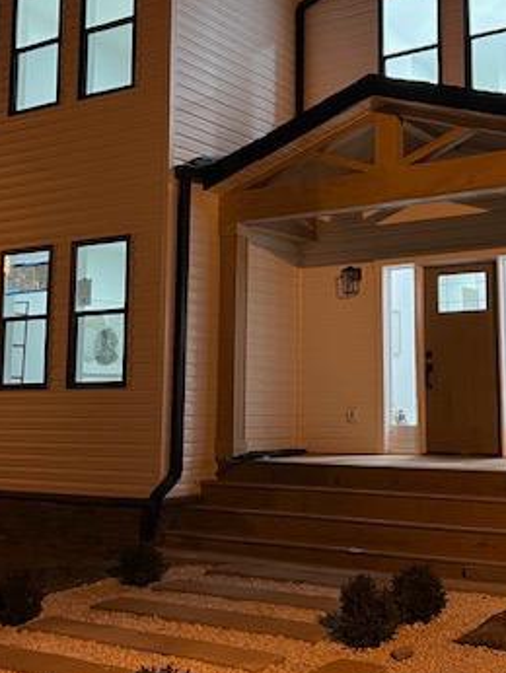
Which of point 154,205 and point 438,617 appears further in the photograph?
point 154,205

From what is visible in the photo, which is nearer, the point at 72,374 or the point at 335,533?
the point at 335,533

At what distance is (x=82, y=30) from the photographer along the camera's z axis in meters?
10.6

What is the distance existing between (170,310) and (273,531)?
2358 millimetres

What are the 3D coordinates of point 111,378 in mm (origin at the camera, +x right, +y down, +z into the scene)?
(-1417, 412, 9822)

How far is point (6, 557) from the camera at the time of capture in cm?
925

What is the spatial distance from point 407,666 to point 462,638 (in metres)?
0.60

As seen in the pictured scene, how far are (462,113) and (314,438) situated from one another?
4.38 metres

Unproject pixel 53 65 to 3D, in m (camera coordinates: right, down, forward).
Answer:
(-2.28, -3.12, 10.90)

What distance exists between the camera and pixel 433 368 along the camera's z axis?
34.2 feet

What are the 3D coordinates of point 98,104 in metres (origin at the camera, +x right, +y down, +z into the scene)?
(-1.66, -2.51, 10.22)

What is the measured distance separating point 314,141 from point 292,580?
13.7 ft

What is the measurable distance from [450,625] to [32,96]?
7738 millimetres

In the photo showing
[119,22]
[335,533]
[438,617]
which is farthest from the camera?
[119,22]

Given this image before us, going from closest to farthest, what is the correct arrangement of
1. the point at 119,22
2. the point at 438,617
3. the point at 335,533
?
1. the point at 438,617
2. the point at 335,533
3. the point at 119,22

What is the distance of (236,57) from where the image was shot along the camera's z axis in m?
10.4

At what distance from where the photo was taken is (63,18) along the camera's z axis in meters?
10.8

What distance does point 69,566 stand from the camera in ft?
28.0

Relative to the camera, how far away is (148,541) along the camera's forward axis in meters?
9.11

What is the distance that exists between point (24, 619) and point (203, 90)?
5.67 meters

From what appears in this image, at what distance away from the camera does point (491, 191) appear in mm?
8150

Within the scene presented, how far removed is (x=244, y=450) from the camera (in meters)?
10.1

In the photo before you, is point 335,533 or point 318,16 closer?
point 335,533
